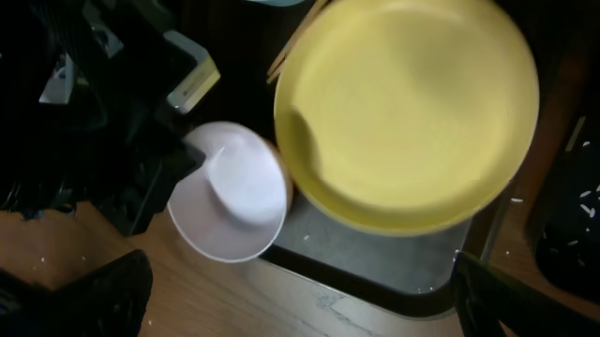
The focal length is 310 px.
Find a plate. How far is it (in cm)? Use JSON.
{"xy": [408, 108], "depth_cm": 23.8}
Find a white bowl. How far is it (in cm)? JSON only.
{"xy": [230, 191], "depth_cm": 30.6}
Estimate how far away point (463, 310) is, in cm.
8.8
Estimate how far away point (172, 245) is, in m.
0.349
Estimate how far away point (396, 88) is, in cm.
24.0
